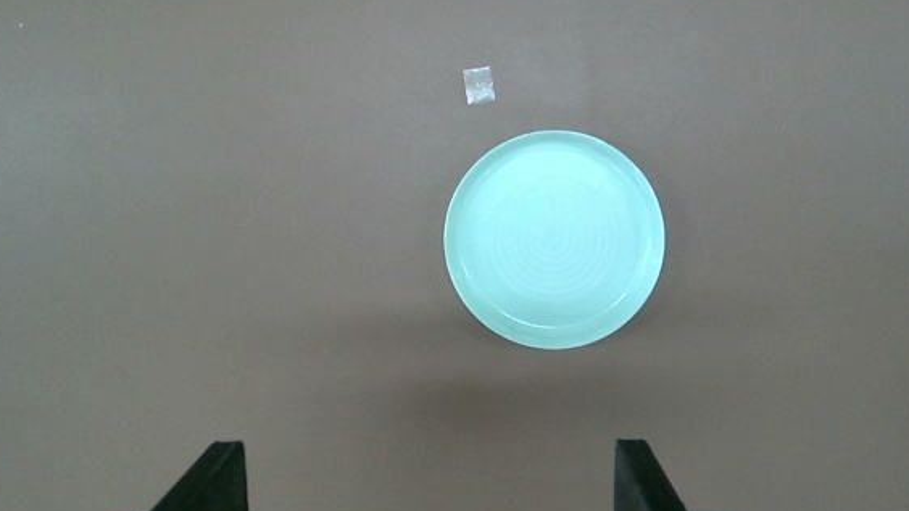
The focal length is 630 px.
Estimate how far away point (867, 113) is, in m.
0.510
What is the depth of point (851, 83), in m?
0.509
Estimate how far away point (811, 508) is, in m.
0.541
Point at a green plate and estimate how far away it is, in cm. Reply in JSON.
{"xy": [553, 226], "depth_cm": 53.0}
